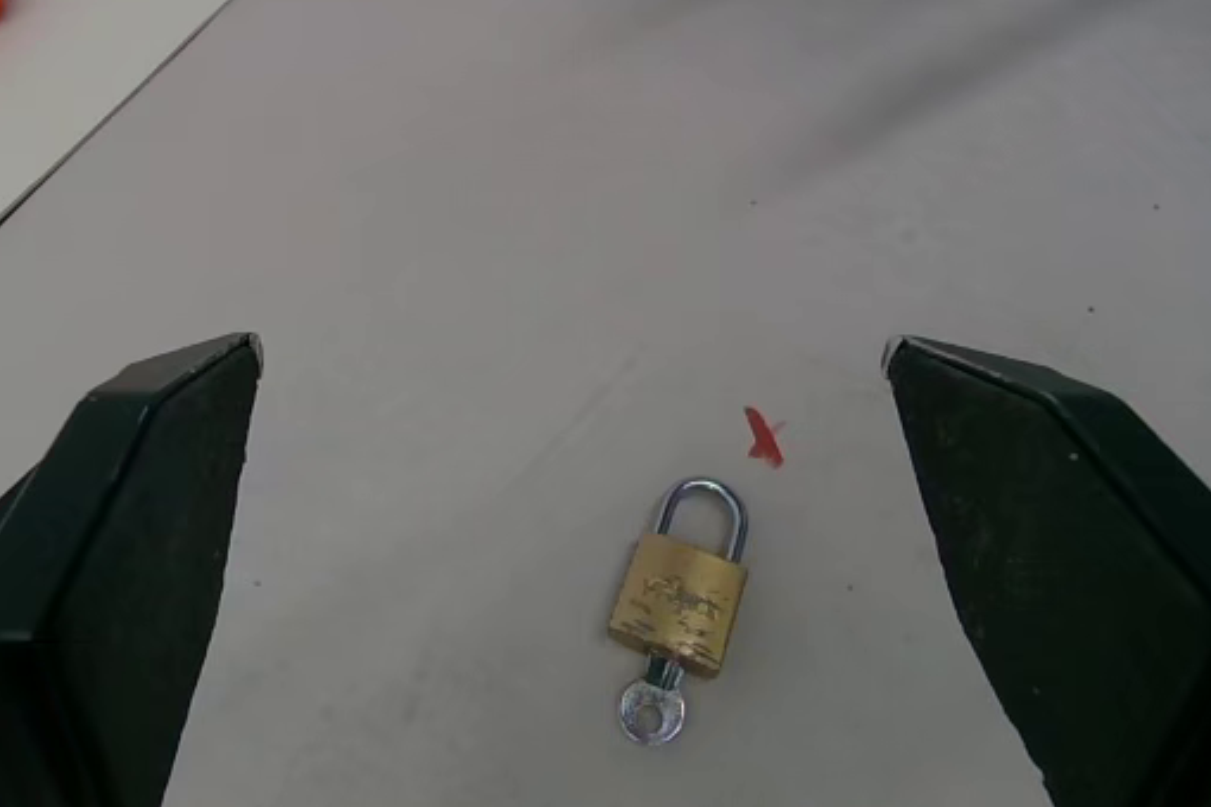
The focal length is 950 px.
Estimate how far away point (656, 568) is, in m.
0.18
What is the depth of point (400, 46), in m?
0.29
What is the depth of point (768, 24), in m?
0.29
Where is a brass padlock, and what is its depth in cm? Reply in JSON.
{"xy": [677, 596], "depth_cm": 18.1}
